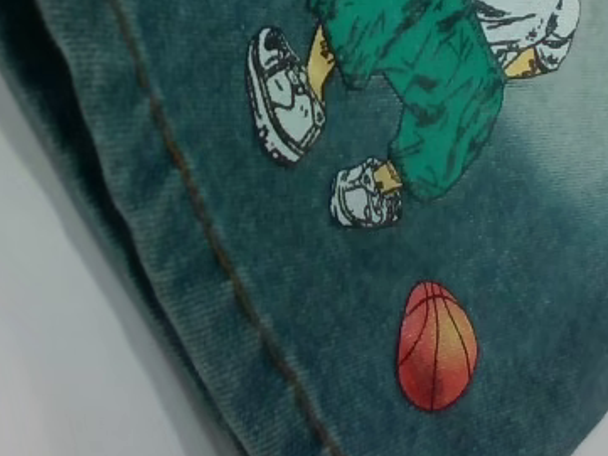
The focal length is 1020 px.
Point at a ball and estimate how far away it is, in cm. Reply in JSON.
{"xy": [438, 344], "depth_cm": 20.8}
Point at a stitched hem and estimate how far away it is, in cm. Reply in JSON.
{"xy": [142, 133], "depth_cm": 16.0}
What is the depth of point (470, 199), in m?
0.223
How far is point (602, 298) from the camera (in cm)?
25.6
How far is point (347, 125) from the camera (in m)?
0.197
